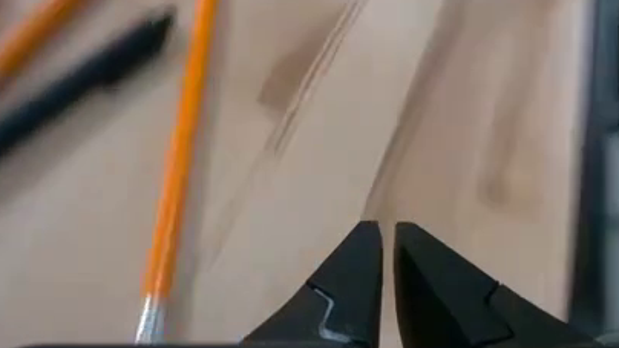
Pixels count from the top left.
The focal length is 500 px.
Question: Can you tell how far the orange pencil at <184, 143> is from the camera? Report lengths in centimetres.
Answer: I'd say 18.0 cm.

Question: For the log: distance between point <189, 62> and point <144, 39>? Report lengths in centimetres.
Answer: Straight line: 1.8 cm.

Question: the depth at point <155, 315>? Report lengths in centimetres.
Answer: Somewhere near 15.4 cm.

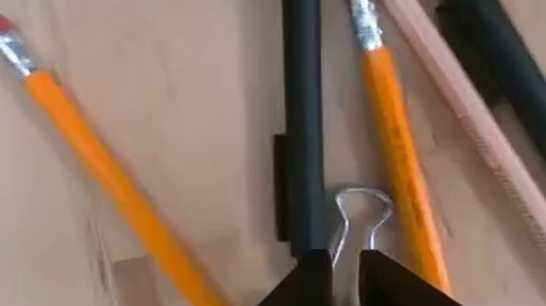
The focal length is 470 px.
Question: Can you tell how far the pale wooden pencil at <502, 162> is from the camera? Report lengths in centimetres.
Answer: I'd say 11.6 cm.

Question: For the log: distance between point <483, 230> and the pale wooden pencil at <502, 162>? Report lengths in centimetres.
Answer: Straight line: 1.9 cm.

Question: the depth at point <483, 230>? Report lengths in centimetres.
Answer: Somewhere near 12.0 cm.

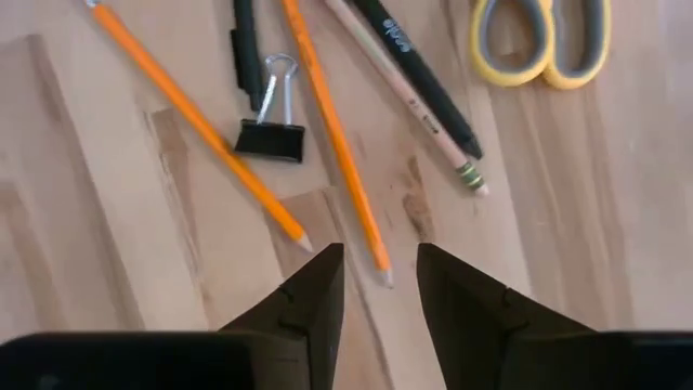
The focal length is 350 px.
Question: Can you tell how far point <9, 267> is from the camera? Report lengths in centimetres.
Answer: I'd say 19.8 cm.

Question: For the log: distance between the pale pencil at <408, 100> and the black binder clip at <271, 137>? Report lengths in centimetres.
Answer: Straight line: 7.1 cm.

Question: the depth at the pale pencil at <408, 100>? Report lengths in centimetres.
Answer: Somewhere near 17.5 cm.

